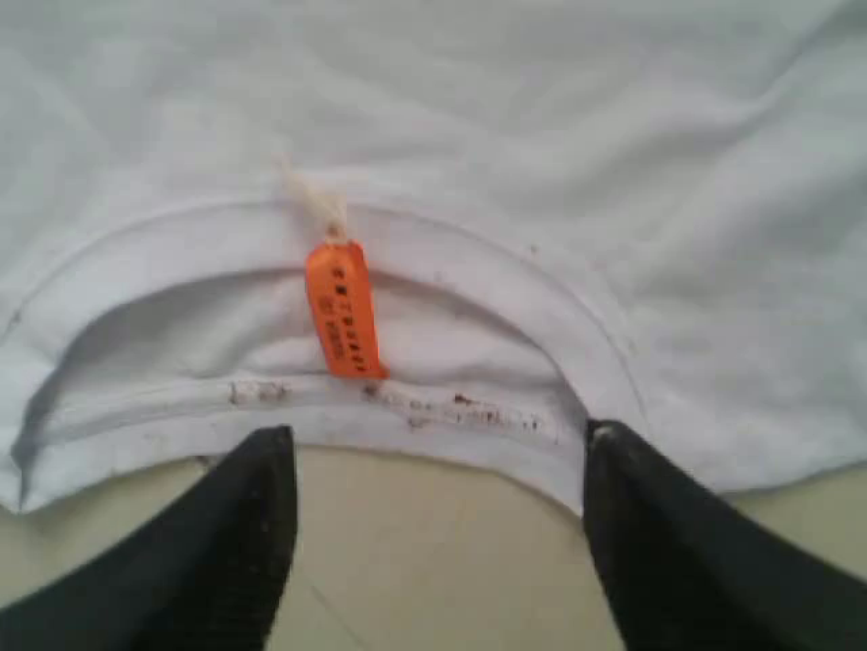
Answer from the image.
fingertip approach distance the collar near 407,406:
7.8 cm
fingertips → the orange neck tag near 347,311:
6.7 cm
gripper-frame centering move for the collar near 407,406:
Left: 0.9 cm, down: 3.1 cm
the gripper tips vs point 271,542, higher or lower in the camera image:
Higher
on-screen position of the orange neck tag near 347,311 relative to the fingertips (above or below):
Above
